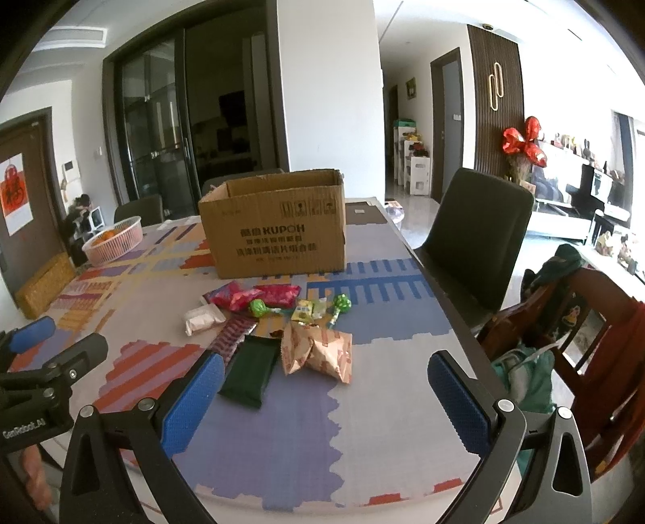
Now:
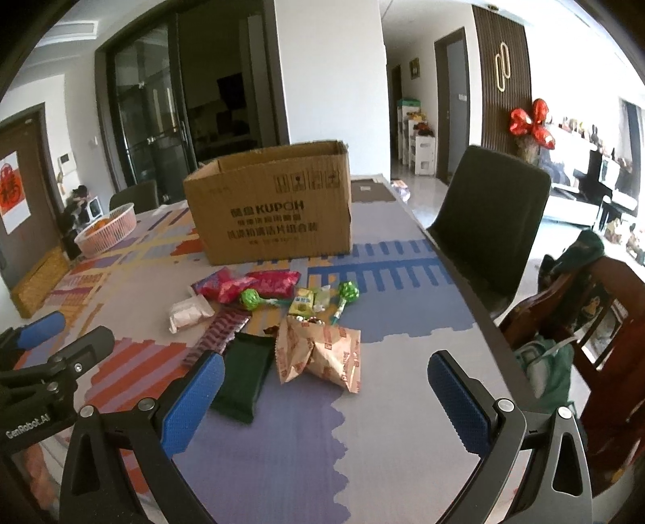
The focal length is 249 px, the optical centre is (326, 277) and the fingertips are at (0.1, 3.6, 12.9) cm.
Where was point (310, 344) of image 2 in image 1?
[310, 342]
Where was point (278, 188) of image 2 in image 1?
[283, 213]
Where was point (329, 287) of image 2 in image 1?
[325, 299]
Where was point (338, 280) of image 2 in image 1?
[333, 293]
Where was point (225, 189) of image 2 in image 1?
[236, 212]
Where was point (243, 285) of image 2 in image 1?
[251, 296]
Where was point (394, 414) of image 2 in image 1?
[380, 401]
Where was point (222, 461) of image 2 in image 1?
[235, 440]
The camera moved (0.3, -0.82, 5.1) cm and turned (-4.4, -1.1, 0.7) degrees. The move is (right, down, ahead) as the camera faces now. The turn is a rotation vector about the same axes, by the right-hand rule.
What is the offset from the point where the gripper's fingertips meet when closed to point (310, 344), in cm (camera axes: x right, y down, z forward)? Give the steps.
In image 1: (310, 342)
Lens distortion: small
Corrected for the turn = (310, 342) rotated by (4.4, 1.1, -0.7) degrees = (316, 322)
Shift in y = 322 − 344 = -22 px
Pixels from centre = 322 − 277 = 45 px
Depth = (focal length × move down − pixels from centre × move ahead) / shift = (249 × (-0.82) − 45 × 5.1) / (-22) = (-204.18 − 229.5) / (-22) = -433.68 / (-22) = 19.7 cm
Right of the camera ≈ -1.3 cm
Down from the camera ≈ 5.5 cm
From the fingertips = (right, down, depth) − fingertips = (-1.3, 5.5, 19.7) − (0.1, 3.6, 12.9) = (-1.4, 1.9, 6.8) cm
Would closing now pinch that exact spot? no
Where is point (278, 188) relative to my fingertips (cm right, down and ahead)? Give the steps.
In image 1: (283, 213)
Lens distortion: small
Corrected for the turn = (283, 213) rotated by (4.4, 1.1, -0.7) degrees = (286, 193)
Shift in x = 286 − 278 = 8 px, too small to triangulate
Estimated depth ≈ 29.9 cm
Right of the camera ≈ -6.1 cm
Down from the camera ≈ -11.3 cm
From the fingertips = (right, down, depth) − fingertips = (-6.1, -11.3, 29.9) − (0.1, 3.6, 12.9) = (-6.2, -14.9, 17.0) cm
Would closing now pinch that exact spot? no
